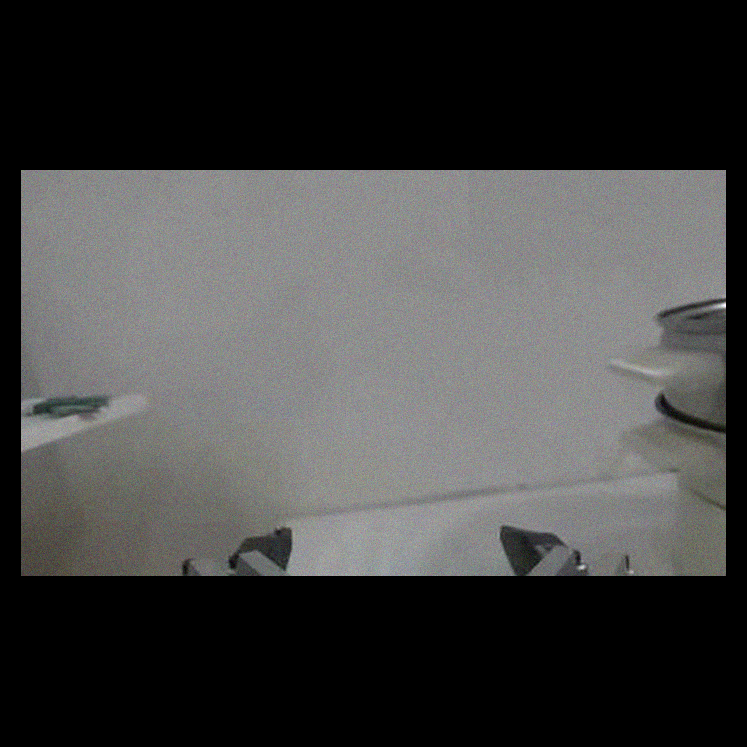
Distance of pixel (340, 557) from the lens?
558 mm
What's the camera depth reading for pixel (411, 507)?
682 mm
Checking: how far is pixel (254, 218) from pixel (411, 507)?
424 mm
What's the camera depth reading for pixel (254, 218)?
688 mm
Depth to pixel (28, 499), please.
764 mm
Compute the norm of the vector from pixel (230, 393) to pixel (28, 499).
364 mm
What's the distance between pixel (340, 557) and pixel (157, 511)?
337 mm
